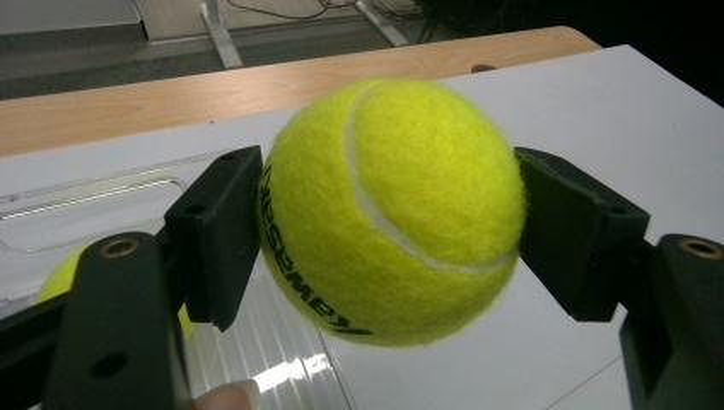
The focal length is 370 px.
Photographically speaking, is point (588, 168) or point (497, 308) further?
point (588, 168)

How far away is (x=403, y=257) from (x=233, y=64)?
157.3 centimetres

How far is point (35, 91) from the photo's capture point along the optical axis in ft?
4.15

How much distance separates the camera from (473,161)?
8.3 cm

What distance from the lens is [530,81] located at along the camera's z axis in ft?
1.44

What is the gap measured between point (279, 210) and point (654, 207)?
38.2 centimetres

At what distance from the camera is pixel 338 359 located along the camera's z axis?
21.3cm

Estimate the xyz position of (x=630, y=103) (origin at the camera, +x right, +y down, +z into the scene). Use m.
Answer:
(0.328, -0.124, 0.448)

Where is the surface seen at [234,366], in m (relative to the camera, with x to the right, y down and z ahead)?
(-0.070, 0.089, 0.204)

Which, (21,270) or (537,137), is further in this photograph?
(537,137)

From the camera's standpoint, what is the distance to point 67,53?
139.9 centimetres

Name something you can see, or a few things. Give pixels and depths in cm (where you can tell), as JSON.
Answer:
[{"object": "ball", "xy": [391, 209], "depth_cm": 7.6}, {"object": "tray", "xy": [94, 205]}]

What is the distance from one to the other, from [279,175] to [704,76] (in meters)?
1.22

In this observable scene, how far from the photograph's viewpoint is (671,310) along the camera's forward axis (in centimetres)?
6.3

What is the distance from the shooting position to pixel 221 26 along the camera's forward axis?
1.59 m

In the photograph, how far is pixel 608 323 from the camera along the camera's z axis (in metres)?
0.26

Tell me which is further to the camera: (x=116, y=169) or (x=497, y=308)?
(x=116, y=169)
